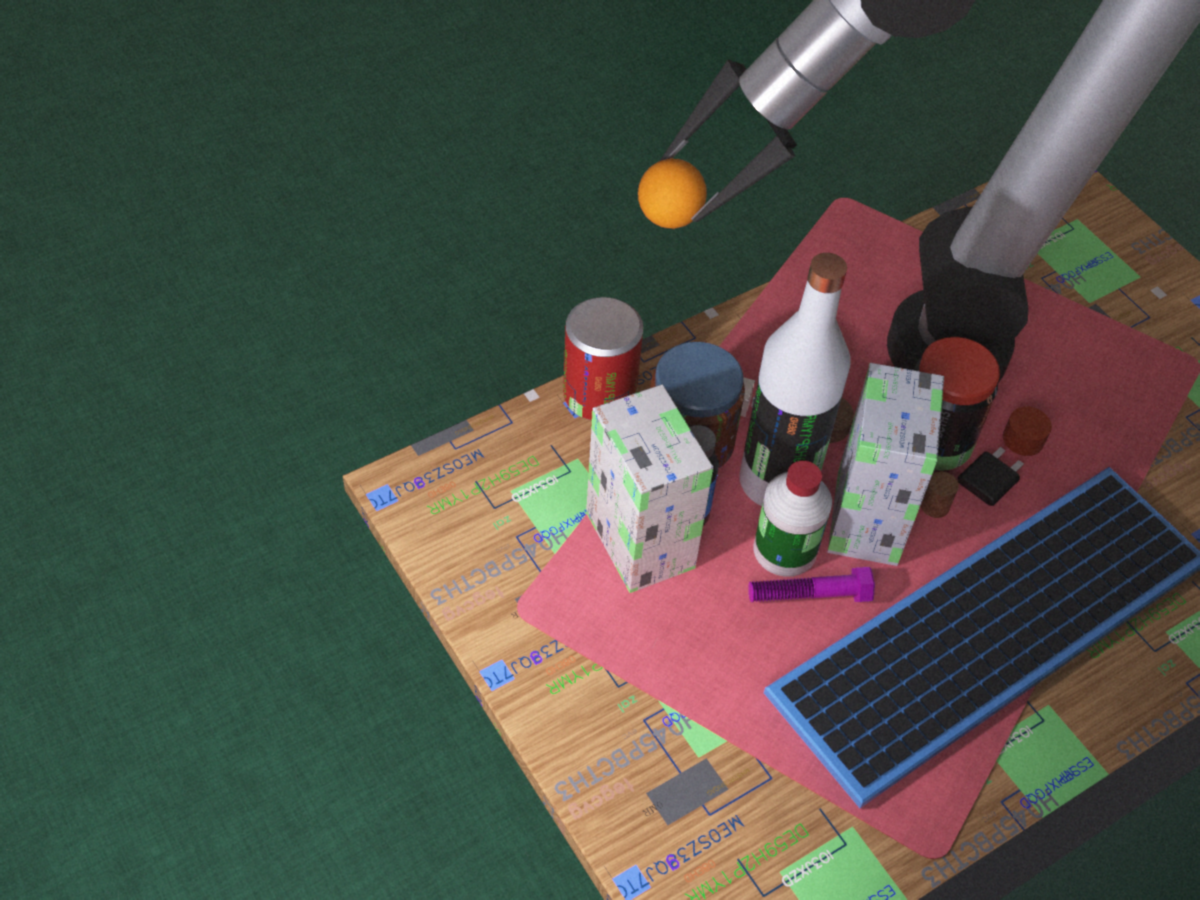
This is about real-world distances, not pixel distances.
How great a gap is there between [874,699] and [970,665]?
0.096 metres

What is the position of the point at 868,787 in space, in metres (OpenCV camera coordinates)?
(0.226, 0.284, 1.282)

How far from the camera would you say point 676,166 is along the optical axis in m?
1.397

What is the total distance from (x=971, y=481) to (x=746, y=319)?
0.967 feet

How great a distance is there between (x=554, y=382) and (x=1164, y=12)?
2.169ft

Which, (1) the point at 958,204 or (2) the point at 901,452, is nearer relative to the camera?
(2) the point at 901,452

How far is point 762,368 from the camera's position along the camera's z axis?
4.405 ft

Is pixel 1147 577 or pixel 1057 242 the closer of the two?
pixel 1147 577

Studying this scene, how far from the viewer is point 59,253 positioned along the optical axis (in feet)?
8.260

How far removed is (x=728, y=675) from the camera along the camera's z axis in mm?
1355

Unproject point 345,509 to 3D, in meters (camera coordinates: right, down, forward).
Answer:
(-0.375, 0.088, 2.244)

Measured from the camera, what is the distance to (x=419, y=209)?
2613mm

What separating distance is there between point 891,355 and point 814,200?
1151 mm

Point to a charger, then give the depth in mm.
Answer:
(990, 477), 1479 mm

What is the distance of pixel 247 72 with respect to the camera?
280.1 cm

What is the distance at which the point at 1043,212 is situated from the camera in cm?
137.2

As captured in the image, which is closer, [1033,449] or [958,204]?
[1033,449]

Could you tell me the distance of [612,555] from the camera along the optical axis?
1.413 meters

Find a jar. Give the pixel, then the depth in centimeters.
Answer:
(961,395), 140.3 centimeters
